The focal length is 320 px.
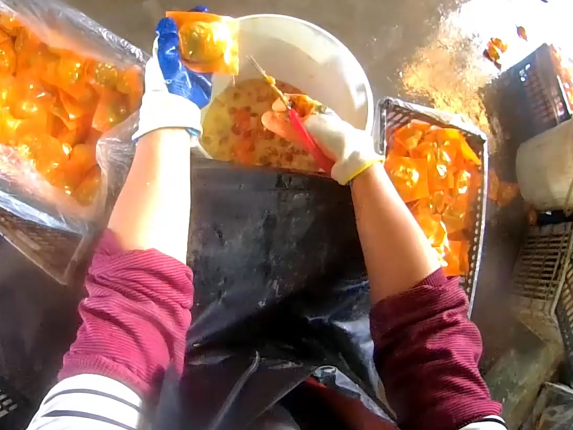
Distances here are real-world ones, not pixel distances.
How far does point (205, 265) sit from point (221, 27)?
0.944 ft

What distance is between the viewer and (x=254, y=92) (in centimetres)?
66.9

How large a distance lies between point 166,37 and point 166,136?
0.13 m

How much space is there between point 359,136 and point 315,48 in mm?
252

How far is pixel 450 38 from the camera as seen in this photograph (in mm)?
950

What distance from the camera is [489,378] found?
0.81m

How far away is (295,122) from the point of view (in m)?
0.38

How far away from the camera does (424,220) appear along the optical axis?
2.119ft

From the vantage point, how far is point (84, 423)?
5.28 inches

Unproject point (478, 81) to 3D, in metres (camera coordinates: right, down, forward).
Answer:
(0.724, -0.455, 0.942)

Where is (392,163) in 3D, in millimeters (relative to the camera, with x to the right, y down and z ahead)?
(224, -104, 637)

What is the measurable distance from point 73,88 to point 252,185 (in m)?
0.40

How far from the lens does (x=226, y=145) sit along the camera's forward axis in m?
0.67

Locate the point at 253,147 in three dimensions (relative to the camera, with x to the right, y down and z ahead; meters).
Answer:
(-0.067, -0.140, 0.663)

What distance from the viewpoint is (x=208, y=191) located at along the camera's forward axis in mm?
351

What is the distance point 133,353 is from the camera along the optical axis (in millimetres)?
192

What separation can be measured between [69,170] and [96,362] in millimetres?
424

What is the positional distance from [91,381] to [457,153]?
73.6 centimetres
